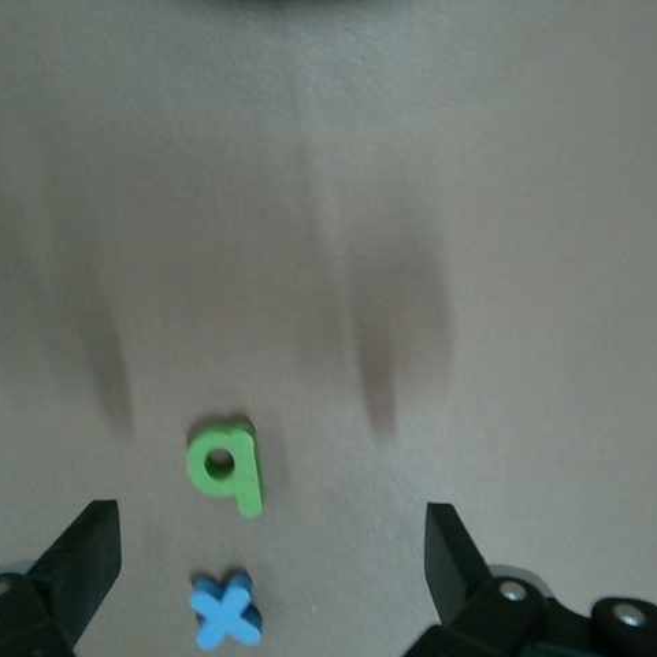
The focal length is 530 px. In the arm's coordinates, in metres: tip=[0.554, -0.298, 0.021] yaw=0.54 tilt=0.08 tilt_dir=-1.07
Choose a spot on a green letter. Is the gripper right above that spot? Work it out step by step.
Green letter: pixel (227, 470)
Where the gripper would land: (277, 492)
Offset right in the image ≈ -0.017 m
Offset up in the image ≈ 0.009 m
Image right, in the arm's axes = (cos(yaw), sin(yaw)) = (cos(0.54), sin(0.54)) = (0.858, 0.514)
Image up, in the arm's axes = (-sin(yaw), cos(yaw)) = (-0.514, 0.858)
Move = offset right × image right + offset up × image up = -0.017 × (0.858, 0.514) + 0.009 × (-0.514, 0.858) = (-0.019, -0.001) m
Target = tip + move = (0.554, -0.298) + (-0.019, -0.001) = (0.535, -0.299) m
Distance to move = √((-0.019)² + (-0.001)²) = 0.019 m
Lined up (within 0.02 m)? 0.019 < 0.02, so yes
